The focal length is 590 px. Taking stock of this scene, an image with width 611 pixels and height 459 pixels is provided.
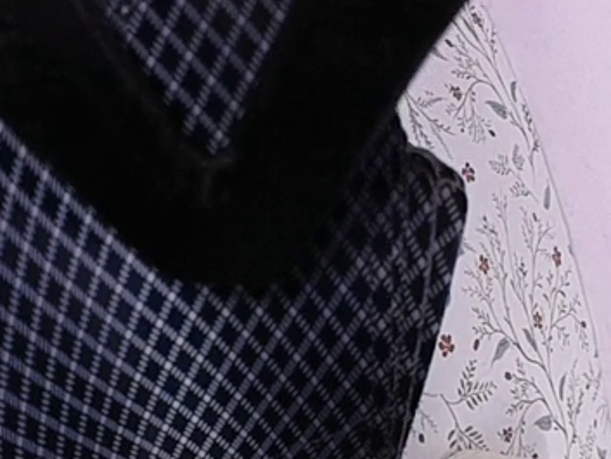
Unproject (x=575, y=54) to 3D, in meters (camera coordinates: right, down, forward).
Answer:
(0.257, -0.160, 0.501)

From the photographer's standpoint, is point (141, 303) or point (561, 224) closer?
point (141, 303)

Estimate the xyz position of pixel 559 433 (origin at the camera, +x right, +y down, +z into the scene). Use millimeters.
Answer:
(238, 184, 489)

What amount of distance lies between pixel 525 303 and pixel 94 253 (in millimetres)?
483

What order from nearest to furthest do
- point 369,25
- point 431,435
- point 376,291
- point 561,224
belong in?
point 369,25, point 376,291, point 431,435, point 561,224

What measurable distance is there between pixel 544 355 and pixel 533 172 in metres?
0.169

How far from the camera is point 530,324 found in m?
0.482

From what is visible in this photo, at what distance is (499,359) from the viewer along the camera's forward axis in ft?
1.460

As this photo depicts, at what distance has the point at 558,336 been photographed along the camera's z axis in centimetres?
50.9

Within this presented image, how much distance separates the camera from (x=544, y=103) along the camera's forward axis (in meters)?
0.539

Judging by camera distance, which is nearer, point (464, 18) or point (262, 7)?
point (262, 7)

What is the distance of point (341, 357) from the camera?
64mm

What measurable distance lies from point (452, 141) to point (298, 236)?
16.83 inches

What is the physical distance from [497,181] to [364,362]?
45.6 cm

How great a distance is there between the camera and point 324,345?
0.063 metres

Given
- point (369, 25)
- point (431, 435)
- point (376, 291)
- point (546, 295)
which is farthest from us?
point (546, 295)

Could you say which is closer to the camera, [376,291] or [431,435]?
[376,291]

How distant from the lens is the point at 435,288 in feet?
0.207

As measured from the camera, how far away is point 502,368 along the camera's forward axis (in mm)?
447

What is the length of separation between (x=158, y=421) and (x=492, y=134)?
489 mm

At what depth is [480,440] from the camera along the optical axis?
41.5 cm

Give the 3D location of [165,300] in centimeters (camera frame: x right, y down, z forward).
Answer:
(-1.3, 0.7, 5.5)

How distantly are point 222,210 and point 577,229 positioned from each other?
0.570 meters
